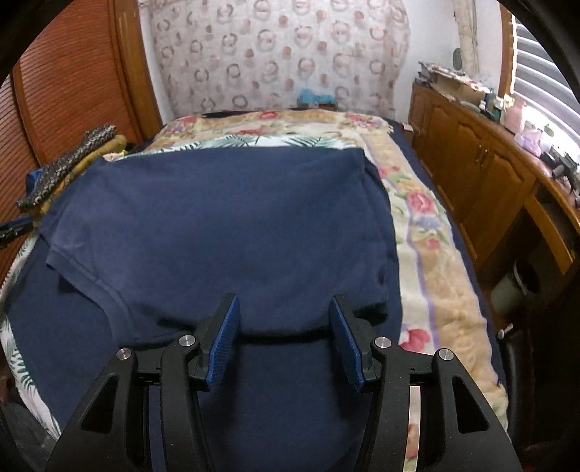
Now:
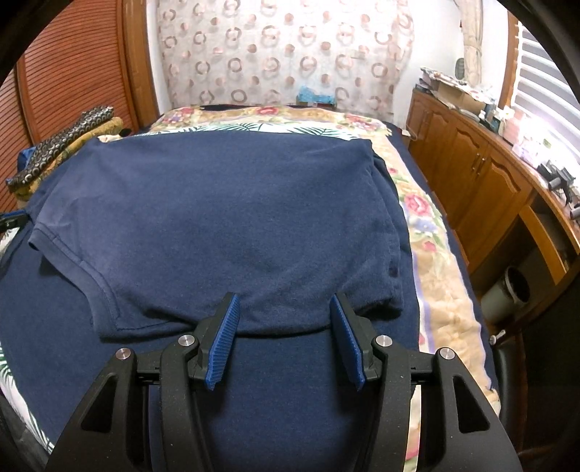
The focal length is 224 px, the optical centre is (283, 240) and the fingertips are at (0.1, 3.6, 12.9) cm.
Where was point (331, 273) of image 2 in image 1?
[323, 281]
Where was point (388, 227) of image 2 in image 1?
[376, 236]
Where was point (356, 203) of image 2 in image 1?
[345, 215]
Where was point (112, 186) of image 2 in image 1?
[120, 207]
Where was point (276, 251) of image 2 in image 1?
[272, 263]
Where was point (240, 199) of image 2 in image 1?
[238, 216]
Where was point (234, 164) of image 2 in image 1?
[232, 181]
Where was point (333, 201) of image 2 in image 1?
[323, 213]
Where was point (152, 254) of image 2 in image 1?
[161, 271]
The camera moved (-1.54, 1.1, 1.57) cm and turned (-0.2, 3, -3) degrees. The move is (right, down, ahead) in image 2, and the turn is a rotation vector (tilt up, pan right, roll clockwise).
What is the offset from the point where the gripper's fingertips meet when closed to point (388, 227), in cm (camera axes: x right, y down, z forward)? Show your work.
Same point in image 1: (376, 236)
Lens distortion: too large to triangulate
Estimated depth ≈ 14.1 cm
Right of the camera ≈ 7.2 cm
Down from the camera ≈ -0.9 cm
From the fingertips = (right, down, depth) - fingertips = (7.2, -0.9, 14.1) - (0.1, 3.6, 12.9) = (7.1, -4.5, 1.2) cm
If I closed now, would that point be between the fingertips? no
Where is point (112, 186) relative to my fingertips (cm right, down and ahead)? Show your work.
Same point in image 1: (120, 207)
Lens distortion: too large to triangulate
Estimated depth ≈ 19.8 cm
Right of the camera ≈ -19.9 cm
Down from the camera ≈ -6.4 cm
From the fingertips = (right, down, depth) - fingertips = (-19.9, -6.4, 19.8) - (0.1, 3.6, 12.9) = (-20.0, -10.0, 6.9) cm
If I closed now, would that point be between the fingertips? no
